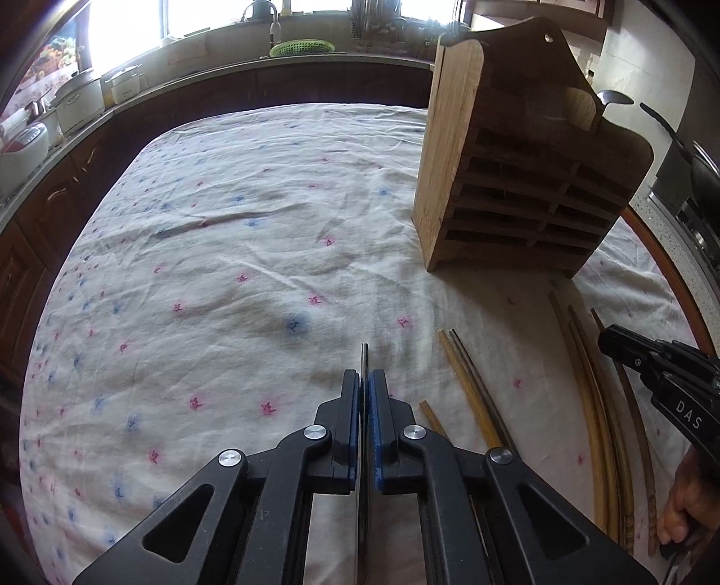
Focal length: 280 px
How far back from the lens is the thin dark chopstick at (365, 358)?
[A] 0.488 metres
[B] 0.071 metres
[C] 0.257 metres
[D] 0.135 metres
[D] 0.135 metres
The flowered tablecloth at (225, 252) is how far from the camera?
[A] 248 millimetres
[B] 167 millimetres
[B] 167 millimetres
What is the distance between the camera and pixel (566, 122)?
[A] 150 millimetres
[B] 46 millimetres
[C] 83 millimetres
[C] 83 millimetres
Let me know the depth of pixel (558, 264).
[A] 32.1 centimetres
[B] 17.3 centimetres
[B] 17.3 centimetres
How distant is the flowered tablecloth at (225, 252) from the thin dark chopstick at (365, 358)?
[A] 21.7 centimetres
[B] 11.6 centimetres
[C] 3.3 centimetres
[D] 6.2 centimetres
[B] 11.6 centimetres
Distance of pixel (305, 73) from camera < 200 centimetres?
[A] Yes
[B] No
[A] Yes
